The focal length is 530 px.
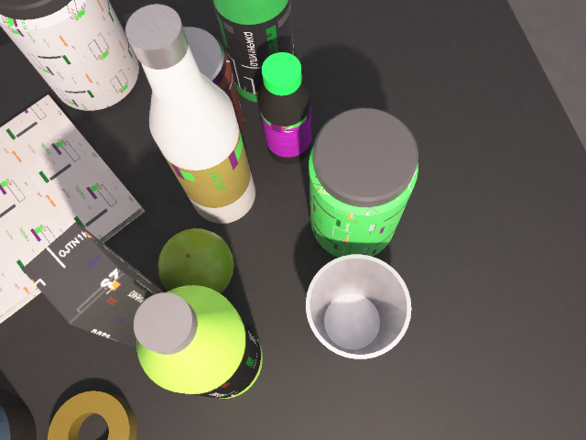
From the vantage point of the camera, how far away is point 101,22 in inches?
17.98

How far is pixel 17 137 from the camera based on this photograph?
520 mm

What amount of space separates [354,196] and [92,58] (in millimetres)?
280

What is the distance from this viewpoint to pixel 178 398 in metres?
0.44

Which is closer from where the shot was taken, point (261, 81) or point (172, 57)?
point (172, 57)

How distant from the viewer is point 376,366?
44.5 cm

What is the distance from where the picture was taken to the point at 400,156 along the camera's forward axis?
0.36 meters

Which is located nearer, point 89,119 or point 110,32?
point 110,32

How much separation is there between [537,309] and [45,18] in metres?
0.47

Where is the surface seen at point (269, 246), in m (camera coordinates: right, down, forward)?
(-0.021, 0.024, 0.484)

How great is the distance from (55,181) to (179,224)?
0.12 meters

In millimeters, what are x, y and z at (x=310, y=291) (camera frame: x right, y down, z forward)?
(13, 52, 391)

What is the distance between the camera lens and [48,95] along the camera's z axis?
0.54 meters

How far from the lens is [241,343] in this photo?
324 millimetres

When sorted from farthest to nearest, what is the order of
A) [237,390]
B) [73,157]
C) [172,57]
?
1. [73,157]
2. [237,390]
3. [172,57]

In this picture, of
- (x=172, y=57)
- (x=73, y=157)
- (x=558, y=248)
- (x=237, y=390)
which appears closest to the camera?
(x=172, y=57)

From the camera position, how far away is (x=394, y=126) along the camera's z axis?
36.3 centimetres

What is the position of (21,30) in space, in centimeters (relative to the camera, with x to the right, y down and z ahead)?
(-21.5, -14.9, 42.3)

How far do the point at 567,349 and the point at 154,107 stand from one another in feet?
1.24

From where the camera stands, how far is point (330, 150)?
1.178ft

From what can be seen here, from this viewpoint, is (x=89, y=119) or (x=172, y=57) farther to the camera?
(x=89, y=119)

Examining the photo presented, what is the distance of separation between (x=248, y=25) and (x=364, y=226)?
18.8 cm

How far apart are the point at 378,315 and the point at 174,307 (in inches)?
8.99
